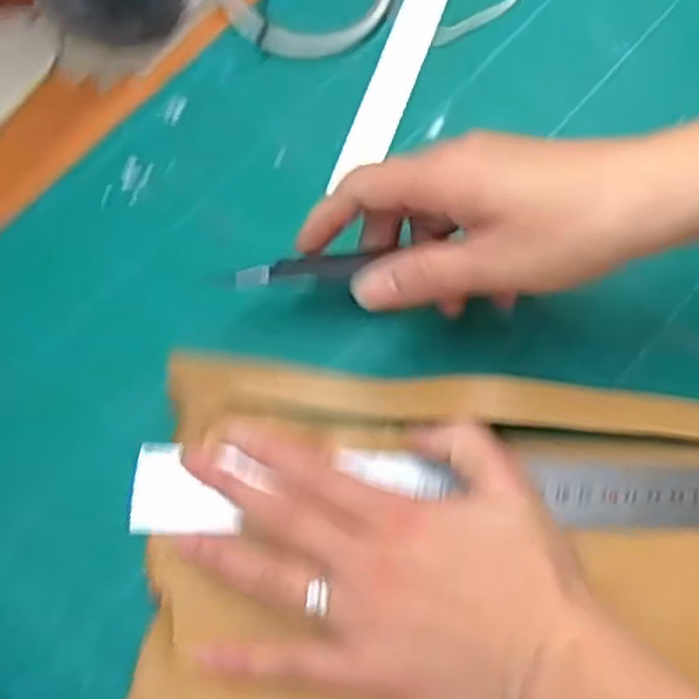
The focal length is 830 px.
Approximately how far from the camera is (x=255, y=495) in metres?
0.346

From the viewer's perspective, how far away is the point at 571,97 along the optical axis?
1.320 feet

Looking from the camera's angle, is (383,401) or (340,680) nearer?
(340,680)

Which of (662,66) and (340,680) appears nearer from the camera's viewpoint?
(340,680)

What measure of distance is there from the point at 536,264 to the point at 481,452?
8.8cm

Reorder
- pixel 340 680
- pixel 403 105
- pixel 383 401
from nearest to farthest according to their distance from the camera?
pixel 340 680
pixel 383 401
pixel 403 105

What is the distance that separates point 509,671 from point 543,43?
297 millimetres

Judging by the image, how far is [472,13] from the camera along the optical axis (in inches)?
16.24

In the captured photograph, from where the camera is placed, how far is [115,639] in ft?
1.119

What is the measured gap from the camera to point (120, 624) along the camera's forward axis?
0.344 metres

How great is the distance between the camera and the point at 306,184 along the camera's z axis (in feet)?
1.303

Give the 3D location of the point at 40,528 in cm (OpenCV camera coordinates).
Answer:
(-12.7, 7.4, 35.8)

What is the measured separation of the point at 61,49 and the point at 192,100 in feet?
0.236

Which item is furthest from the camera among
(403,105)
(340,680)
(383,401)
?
(403,105)

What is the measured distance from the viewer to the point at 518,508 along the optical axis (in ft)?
1.059

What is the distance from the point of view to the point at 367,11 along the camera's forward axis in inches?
16.26

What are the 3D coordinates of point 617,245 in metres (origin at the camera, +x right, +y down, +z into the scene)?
(0.092, -0.036, 0.275)

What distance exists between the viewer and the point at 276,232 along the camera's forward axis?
1.284ft

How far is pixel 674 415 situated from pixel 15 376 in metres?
0.288

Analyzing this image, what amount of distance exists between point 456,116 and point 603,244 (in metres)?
0.154

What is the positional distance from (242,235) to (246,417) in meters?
0.089

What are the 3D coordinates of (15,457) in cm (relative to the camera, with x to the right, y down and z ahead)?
(-14.2, 4.6, 36.9)
